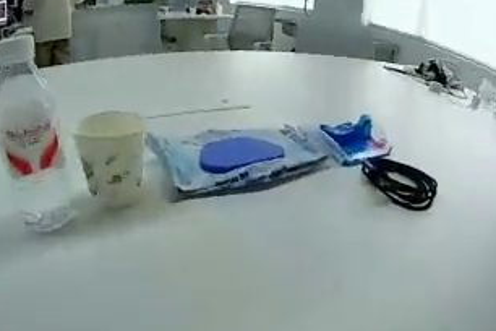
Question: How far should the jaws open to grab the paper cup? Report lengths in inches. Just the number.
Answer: 2.3

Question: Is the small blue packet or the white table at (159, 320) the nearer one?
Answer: white table

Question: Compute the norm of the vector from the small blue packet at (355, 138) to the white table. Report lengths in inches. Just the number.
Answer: 16.2

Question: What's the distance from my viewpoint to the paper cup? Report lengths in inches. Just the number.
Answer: 11.6

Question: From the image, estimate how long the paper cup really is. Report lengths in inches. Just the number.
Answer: 3.7

